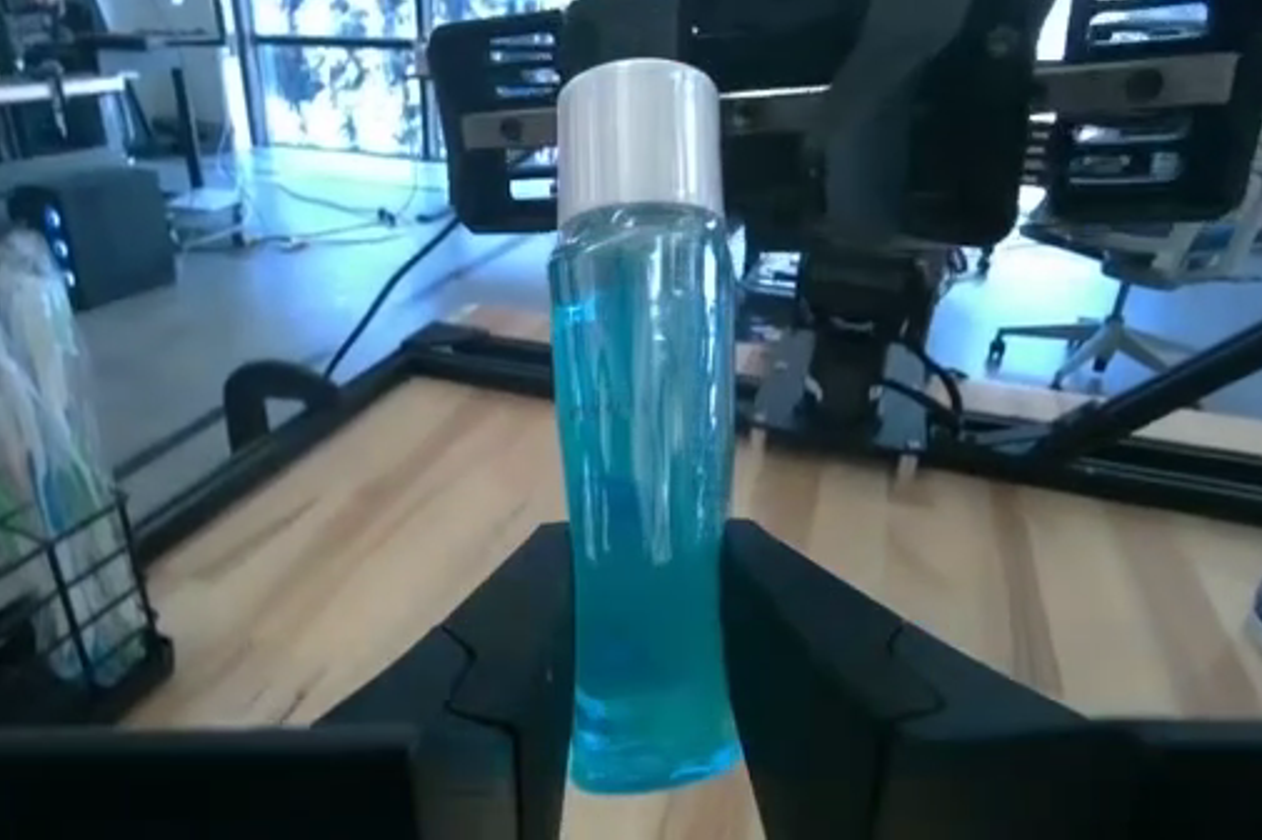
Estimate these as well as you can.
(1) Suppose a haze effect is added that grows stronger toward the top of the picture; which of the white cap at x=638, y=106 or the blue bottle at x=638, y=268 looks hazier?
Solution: the white cap
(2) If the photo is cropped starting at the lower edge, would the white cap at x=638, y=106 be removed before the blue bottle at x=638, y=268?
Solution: no
